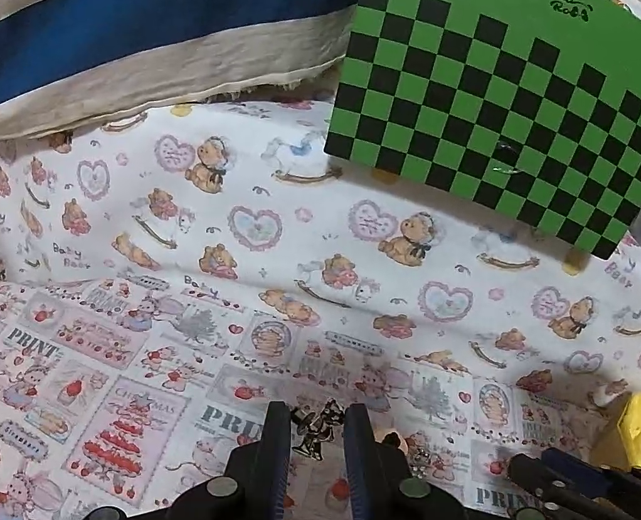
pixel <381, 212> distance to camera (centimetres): 22.2
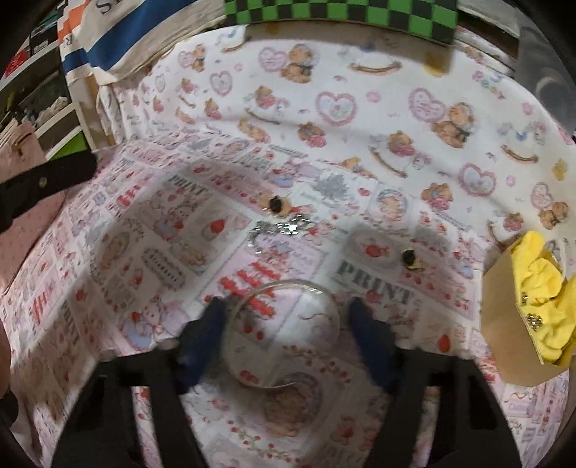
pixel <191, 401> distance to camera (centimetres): 8.7
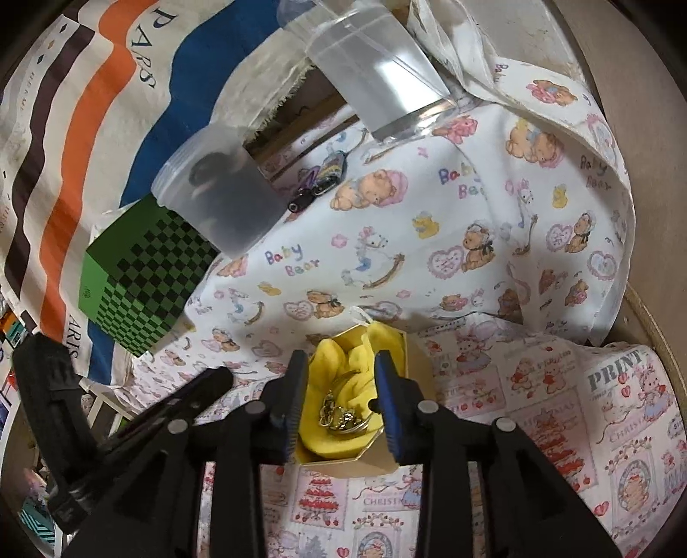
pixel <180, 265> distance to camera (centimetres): 27.2
